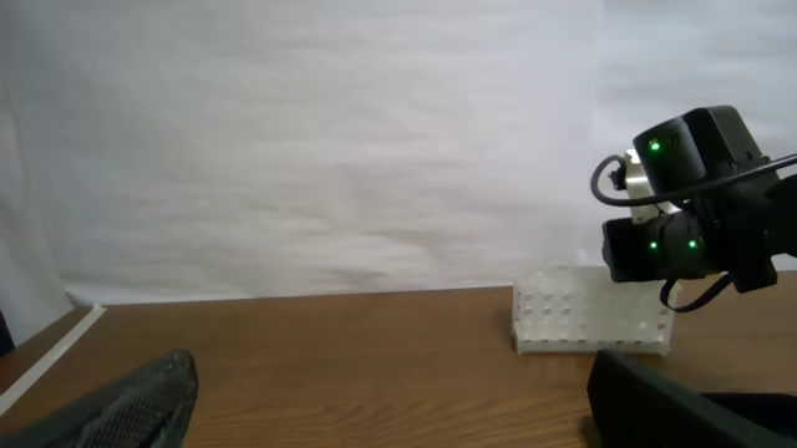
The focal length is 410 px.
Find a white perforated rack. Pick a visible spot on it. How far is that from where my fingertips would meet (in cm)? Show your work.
Where the fingertips would meet: pixel (390, 374), depth ~ 9.6 cm
White perforated rack: pixel (579, 312), depth ~ 48.9 cm
Ahead = object depth - fingertip depth = 48.9 - 9.6 = 39.3 cm
Right of the fingertips ~ 23.1 cm
Down from the fingertips ~ 7.1 cm
Distance = sqrt(ahead**2 + right**2 + down**2) = sqrt(39.3**2 + 23.1**2 + 7.1**2) = 46.1 cm
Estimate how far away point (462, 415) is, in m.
0.416
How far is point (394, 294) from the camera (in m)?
0.679
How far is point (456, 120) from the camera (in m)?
0.608
